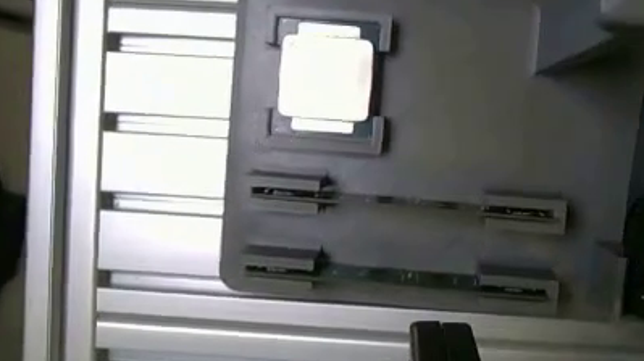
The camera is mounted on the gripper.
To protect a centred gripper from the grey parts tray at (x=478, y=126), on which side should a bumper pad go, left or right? right
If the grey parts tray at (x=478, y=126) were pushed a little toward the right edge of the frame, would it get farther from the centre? yes
